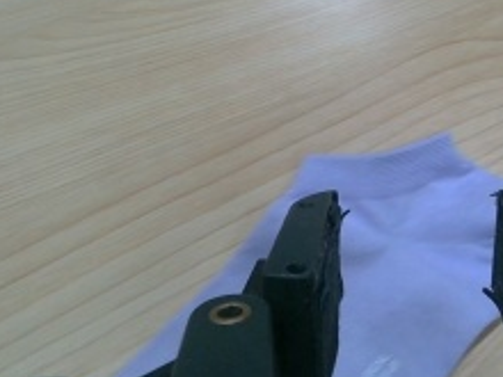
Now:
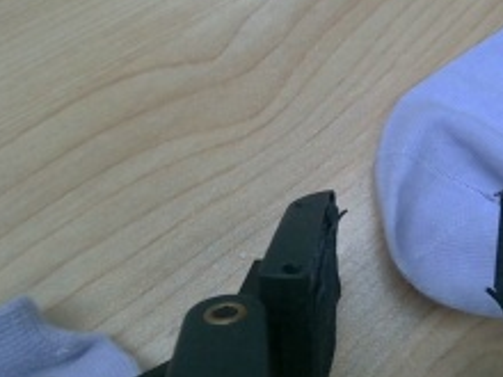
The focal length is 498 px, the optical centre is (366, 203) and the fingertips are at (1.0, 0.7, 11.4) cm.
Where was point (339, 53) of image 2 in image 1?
out of view
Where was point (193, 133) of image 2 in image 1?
[500, 77]
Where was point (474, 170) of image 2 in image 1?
out of view
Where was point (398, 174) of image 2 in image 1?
out of view
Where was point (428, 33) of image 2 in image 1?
out of view
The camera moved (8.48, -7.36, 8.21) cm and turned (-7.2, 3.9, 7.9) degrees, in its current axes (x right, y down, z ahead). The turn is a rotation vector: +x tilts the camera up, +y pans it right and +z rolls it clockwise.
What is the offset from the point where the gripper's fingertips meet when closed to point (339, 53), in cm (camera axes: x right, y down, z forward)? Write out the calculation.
Match in image 1: out of view, so can't triangulate
Depth ≈ 15.4 cm
Right of the camera = (x - centre x) * depth / focal length = (339 - 366) * 15.4 / 498 = -0.8 cm
Down from the camera = (y - centre y) * depth / focal length = (53 - 203) * 15.4 / 498 = -4.6 cm
From the fingertips = (right, down, depth) - fingertips = (-0.8, -4.6, 15.4) - (1.0, 0.7, 11.4) = (-1.8, -5.3, 4.0) cm
Would closing now pinch that exact spot? no
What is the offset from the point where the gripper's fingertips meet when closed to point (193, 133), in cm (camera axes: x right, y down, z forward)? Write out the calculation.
Match in image 1: (500, 77)
Lens distortion: small
With the camera's turn undone = (500, 77) rotated by (7.2, -3.9, -7.9) degrees = (446, -5)
Disparity in x = 446 - 193 = 253 px
Pixels from centre = 446 - 366 = 80 px
Depth = (focal length * move right - pixels from centre * move ahead) / disparity = (498 * 8.48 - 80 * 8.21) / 253 = (4223.04 - 656.8) / 253 = 3566.24 / 253 = 14.1 cm
Right of the camera = (x - centre x) * depth / focal length = (193 - 366) * 14.1 / 498 = -4.9 cm
Down from the camera = (y - centre y) * depth / focal length = (133 - 203) * 14.1 / 498 = -2.0 cm
From the fingertips = (right, down, depth) - fingertips = (-4.9, -2.0, 14.1) - (1.0, 0.7, 11.4) = (-5.9, -2.7, 2.7) cm
Would closing now pinch that exact spot? no
